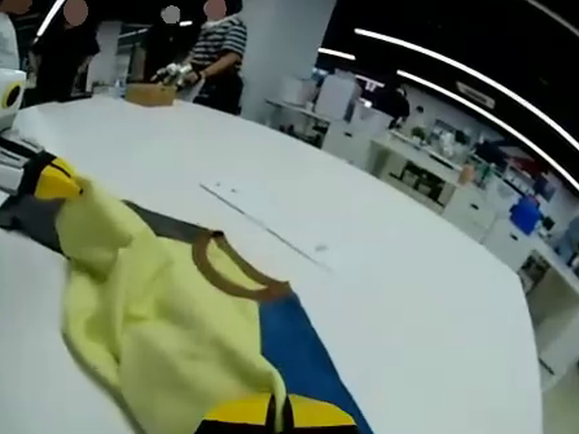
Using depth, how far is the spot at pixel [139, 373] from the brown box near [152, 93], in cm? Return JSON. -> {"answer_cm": 123.9}
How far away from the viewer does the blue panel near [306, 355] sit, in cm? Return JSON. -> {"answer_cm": 22.8}
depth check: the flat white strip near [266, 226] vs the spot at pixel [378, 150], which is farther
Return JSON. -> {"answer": "spot at pixel [378, 150]"}
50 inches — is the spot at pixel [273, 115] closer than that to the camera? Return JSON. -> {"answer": false}
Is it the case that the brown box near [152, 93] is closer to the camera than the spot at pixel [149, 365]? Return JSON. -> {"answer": false}
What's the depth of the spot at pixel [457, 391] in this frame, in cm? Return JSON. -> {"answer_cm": 22.9}
